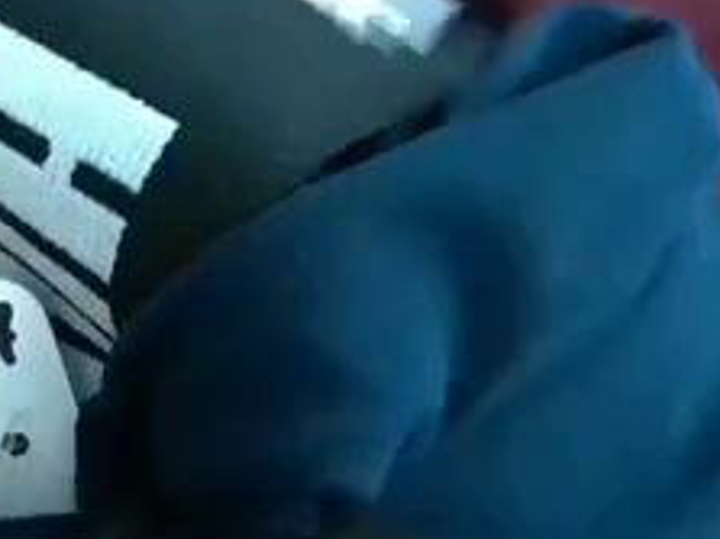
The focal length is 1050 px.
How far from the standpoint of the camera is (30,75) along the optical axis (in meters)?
0.121

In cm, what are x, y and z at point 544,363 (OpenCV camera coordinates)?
(2.0, 1.0, 12.2)

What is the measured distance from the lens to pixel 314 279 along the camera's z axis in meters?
0.104

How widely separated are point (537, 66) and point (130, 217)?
2.05 inches

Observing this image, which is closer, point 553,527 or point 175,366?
point 175,366

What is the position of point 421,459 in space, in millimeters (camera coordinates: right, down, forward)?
(6, 20, 111)

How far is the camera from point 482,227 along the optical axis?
0.386 feet

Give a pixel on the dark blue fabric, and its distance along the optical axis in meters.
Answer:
(334,459), 0.095 meters

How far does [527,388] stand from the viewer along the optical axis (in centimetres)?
12.1

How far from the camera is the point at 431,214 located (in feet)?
0.376

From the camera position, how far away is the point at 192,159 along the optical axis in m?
0.115

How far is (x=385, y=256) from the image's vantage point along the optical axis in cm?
11.0

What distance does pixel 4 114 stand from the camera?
12.1 centimetres

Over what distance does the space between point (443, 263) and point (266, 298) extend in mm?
22
